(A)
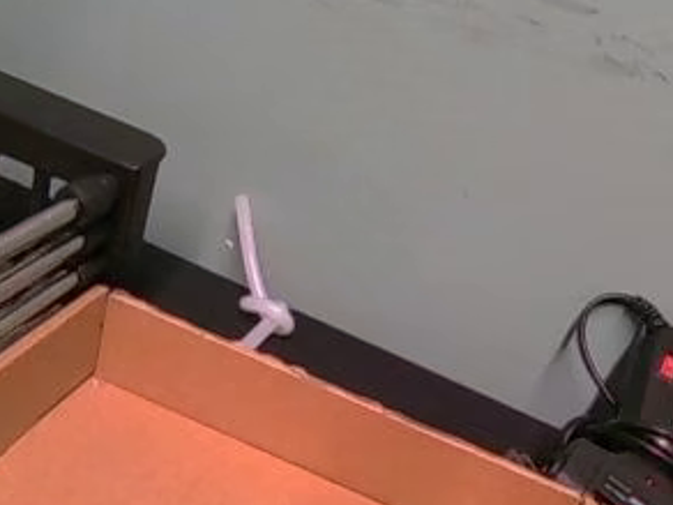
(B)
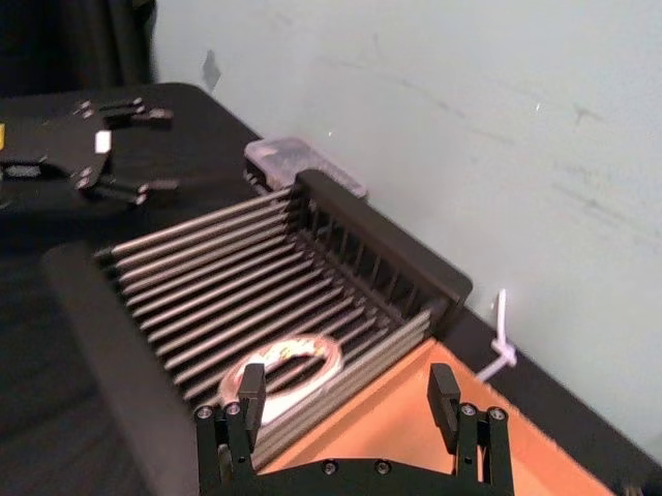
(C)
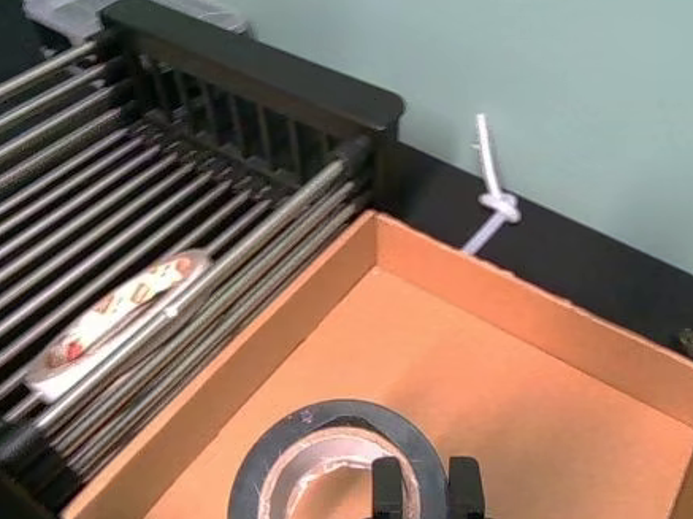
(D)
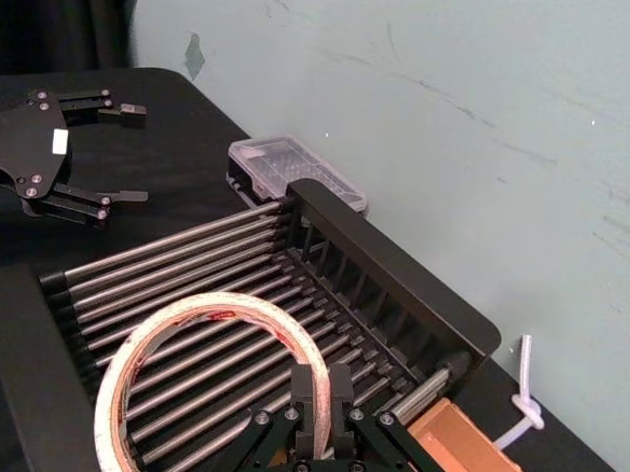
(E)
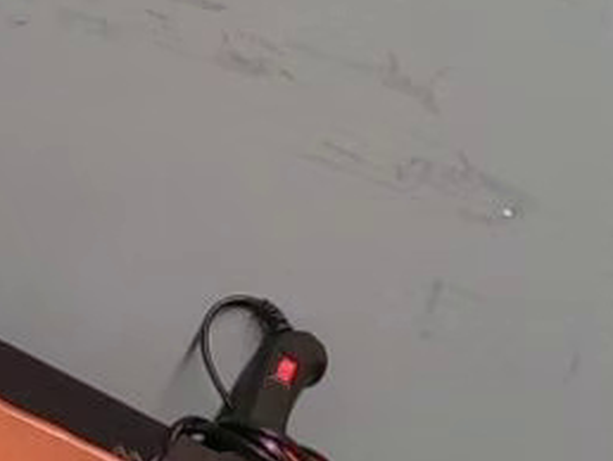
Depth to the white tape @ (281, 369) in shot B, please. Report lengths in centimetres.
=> Close to 34.3 cm.
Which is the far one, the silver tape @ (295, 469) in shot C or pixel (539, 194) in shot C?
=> I'd go with pixel (539, 194) in shot C.
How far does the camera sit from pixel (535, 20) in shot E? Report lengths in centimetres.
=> About 36.5 cm.
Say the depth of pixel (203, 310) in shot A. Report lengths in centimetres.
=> 42.1 cm.
